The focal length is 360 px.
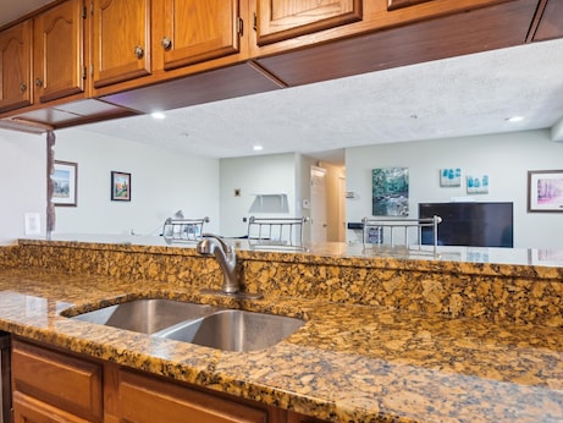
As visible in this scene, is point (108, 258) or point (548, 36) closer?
point (548, 36)

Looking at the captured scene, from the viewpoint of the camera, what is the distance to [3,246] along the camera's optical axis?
76.3 inches

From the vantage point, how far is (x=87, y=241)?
5.99 feet

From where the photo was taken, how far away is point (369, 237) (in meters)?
5.92

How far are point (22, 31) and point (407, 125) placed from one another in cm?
405

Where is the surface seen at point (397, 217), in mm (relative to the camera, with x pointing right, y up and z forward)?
(1819, -79, 5818)

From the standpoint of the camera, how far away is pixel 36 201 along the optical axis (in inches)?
82.8

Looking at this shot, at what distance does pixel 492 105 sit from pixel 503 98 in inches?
9.9

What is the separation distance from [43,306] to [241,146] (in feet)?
16.0

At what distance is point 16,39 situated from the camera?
1.65 m

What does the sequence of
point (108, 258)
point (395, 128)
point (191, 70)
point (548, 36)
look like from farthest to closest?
point (395, 128)
point (108, 258)
point (191, 70)
point (548, 36)

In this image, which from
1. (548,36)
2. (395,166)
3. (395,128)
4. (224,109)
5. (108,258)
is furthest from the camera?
(395,166)

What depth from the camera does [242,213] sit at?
23.6 ft

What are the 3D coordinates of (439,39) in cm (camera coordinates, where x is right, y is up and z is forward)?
(43, 48, 101)

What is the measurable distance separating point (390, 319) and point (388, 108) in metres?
3.16

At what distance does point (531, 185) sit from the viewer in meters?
5.12

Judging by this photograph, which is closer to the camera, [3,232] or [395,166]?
[3,232]

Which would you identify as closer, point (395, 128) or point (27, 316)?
point (27, 316)

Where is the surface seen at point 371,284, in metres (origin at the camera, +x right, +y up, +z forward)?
(0.28, -0.23, 1.16)

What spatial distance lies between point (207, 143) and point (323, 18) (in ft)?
15.8

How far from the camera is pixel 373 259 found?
1.15 metres

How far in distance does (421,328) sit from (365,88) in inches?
102

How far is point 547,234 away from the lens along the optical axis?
16.7ft
